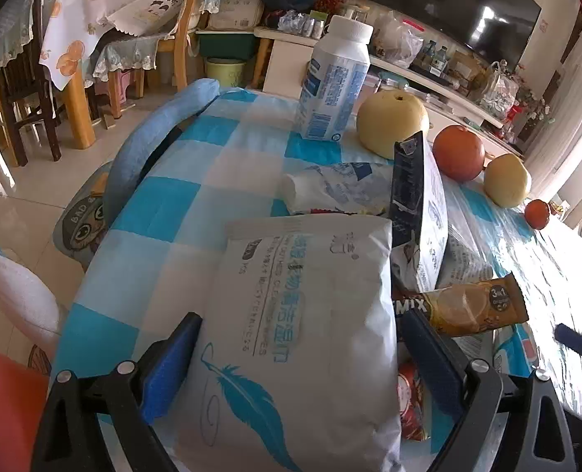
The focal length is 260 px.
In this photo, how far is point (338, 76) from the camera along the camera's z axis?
0.642 feet

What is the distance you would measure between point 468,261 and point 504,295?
5.3cm

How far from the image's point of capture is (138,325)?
0.363 ft

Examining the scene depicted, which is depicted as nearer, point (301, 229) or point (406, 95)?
point (301, 229)

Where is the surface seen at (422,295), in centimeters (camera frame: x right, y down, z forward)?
(6.8, 3.1, 11.7)

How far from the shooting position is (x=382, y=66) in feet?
3.144

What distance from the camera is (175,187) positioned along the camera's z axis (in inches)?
6.91

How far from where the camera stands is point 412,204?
0.136 m

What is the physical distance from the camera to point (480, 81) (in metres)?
0.959

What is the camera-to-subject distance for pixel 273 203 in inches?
7.20

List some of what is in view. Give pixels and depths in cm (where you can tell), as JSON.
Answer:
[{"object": "coffee sachet", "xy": [468, 308], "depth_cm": 10.6}, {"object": "red wrapper", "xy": [410, 403]}, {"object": "cushion", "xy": [84, 230], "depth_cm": 34.1}, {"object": "white wipes pack", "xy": [302, 345], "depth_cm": 8.7}]

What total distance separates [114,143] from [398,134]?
117.6 cm

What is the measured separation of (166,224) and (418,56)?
1557 mm

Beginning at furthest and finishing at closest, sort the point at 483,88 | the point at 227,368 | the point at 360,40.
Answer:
the point at 483,88
the point at 360,40
the point at 227,368

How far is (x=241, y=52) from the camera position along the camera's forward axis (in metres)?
1.006

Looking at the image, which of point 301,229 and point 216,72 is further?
point 216,72

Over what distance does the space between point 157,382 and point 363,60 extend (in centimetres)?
26.6

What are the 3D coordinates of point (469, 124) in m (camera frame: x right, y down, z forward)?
(1.013, -0.656, 1.092)
